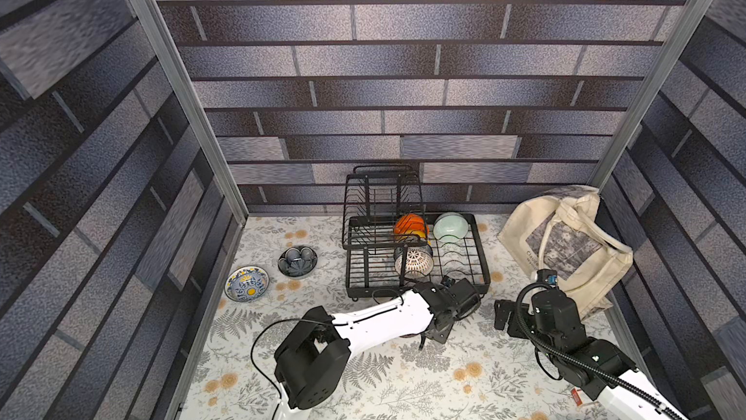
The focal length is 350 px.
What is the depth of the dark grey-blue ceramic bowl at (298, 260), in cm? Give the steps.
Edges: (279, 260), (317, 260)
True size ≈ 11.4 cm
Size in pixels = 317 - 279 = 38 px
Distance from the camera = focal length × true size / size in pixels = 350 × 11.4 / 38 = 105.0 cm
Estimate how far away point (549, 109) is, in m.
0.985
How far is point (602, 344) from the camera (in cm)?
55.8
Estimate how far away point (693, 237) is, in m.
0.793
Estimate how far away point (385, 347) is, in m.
0.931
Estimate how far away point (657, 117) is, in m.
0.906
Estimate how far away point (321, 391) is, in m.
0.501
